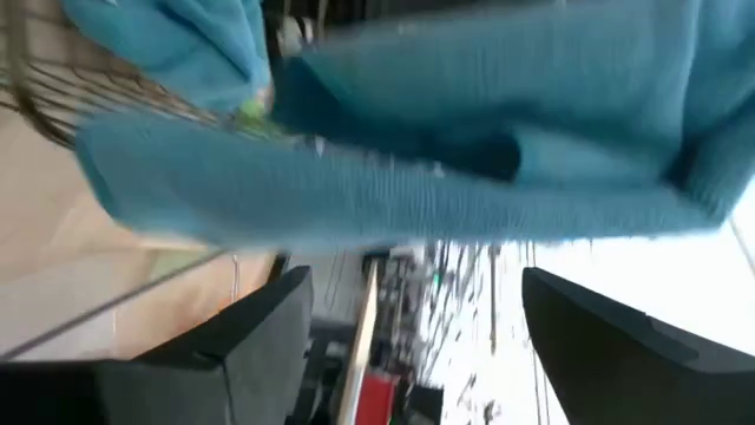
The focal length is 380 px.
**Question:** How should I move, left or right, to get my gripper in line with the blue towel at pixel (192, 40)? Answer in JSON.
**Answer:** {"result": "left"}

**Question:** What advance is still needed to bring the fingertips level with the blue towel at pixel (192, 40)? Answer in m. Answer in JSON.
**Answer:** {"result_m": 0.185}

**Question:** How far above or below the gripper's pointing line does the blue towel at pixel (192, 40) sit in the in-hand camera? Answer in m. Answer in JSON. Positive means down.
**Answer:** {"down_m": -0.076}

